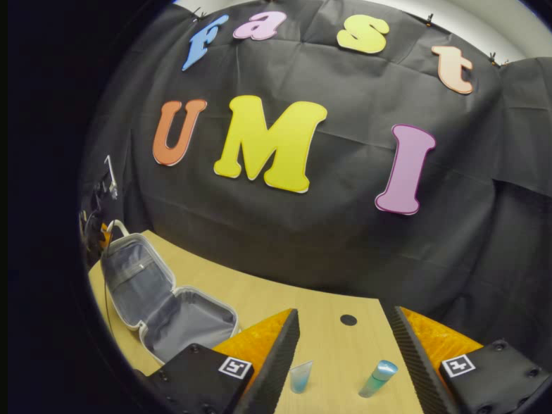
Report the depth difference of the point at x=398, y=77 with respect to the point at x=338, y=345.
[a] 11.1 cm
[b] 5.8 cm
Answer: a
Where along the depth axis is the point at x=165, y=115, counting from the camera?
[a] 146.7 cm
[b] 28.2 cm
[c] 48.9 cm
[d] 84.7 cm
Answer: d
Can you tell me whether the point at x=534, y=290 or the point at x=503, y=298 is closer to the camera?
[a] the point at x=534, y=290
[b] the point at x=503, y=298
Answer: a
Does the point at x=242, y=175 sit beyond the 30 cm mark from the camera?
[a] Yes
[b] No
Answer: a
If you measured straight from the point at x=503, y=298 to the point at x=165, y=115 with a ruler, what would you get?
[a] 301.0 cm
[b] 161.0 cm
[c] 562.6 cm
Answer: b
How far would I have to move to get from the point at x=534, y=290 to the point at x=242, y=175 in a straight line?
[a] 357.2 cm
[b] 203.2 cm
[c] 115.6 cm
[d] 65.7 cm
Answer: c
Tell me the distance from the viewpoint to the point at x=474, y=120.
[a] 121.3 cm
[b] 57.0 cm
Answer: b
